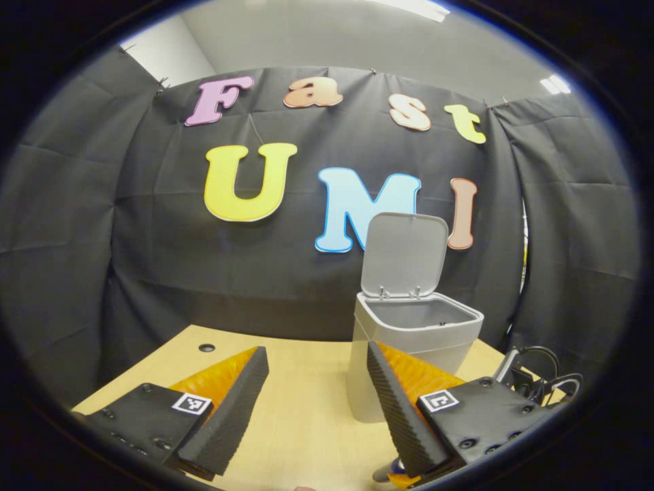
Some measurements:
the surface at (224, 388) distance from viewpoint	8 cm
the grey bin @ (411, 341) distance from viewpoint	29 cm
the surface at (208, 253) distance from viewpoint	73 cm
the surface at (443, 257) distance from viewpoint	51 cm
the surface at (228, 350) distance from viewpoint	62 cm
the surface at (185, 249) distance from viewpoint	72 cm
